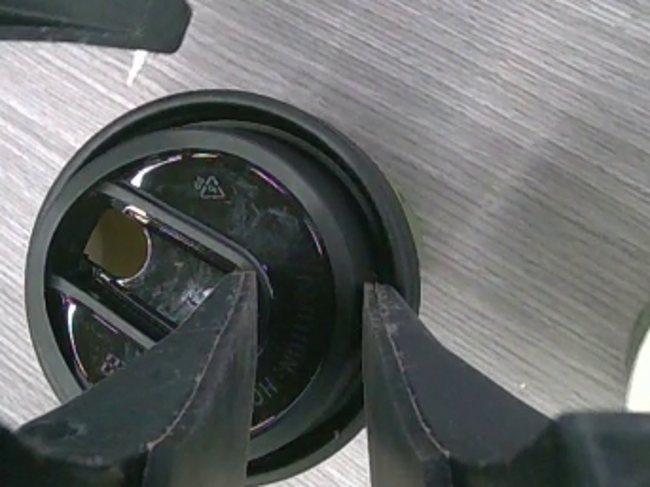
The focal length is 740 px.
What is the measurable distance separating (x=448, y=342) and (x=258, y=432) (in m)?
0.132

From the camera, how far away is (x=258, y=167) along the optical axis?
150 mm

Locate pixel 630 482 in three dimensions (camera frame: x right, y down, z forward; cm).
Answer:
(1.4, 1.1, 3.4)

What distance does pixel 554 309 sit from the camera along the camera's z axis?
0.259 metres

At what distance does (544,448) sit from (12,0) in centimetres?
14.9

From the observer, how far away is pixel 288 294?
0.149m

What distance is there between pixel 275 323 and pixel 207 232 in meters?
0.023

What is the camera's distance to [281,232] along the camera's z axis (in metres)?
0.150

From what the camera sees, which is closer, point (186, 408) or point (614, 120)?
point (186, 408)

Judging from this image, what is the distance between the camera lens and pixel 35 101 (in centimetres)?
31.5

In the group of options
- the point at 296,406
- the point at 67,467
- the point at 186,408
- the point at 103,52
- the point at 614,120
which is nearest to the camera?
the point at 67,467

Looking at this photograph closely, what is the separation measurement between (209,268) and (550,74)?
0.533 ft

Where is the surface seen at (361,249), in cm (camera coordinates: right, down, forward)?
(0.7, 0.1, 14.9)

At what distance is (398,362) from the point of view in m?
0.100

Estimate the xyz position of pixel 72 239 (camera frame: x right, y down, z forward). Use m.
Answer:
(-0.053, -0.001, 0.156)

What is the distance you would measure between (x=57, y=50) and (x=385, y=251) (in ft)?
0.722

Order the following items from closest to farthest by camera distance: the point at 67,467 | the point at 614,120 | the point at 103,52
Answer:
the point at 67,467 → the point at 614,120 → the point at 103,52

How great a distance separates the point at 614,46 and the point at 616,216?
0.059 metres

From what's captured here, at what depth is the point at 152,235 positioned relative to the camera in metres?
0.156

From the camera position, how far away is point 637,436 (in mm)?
35

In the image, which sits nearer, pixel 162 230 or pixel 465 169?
pixel 162 230

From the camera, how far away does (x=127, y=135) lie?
0.542ft

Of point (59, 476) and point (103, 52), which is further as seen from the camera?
point (103, 52)
